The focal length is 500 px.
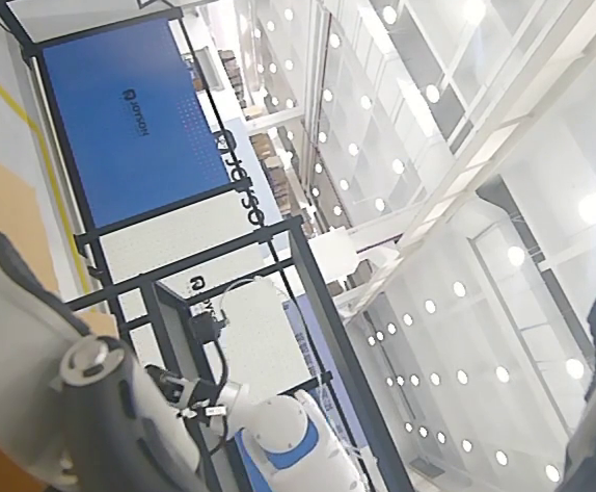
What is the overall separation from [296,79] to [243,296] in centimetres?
348.2

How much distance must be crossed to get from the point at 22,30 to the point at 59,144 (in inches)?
31.87

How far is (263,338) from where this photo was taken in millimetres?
3262

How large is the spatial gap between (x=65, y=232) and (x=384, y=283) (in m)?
4.267

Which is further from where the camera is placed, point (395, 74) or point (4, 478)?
point (395, 74)

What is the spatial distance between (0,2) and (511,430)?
262.87 inches

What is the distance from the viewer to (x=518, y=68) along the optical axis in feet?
15.616

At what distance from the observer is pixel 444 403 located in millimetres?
6654

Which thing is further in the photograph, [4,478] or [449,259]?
[449,259]

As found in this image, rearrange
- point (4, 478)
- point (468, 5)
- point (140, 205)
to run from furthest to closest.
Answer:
point (468, 5)
point (140, 205)
point (4, 478)

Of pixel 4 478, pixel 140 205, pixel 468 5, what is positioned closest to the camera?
pixel 4 478

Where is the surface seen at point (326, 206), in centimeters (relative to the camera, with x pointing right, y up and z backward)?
(35.7, 49.0, -621.9)

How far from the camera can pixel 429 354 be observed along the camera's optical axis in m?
6.721

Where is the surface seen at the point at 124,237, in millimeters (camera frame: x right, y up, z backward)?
(-1115, 58, -3420)

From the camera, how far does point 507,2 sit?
475.2cm

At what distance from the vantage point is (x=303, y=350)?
10.778 feet

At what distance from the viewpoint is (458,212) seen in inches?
247.07

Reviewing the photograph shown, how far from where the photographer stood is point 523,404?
19.778ft

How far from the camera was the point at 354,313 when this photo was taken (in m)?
6.569

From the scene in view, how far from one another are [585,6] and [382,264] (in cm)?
373.4

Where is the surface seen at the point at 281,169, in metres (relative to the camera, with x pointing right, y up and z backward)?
(-0.188, 0.918, -6.014)

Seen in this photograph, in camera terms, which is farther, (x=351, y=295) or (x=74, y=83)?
(x=351, y=295)

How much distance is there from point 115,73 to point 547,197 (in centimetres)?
452.5
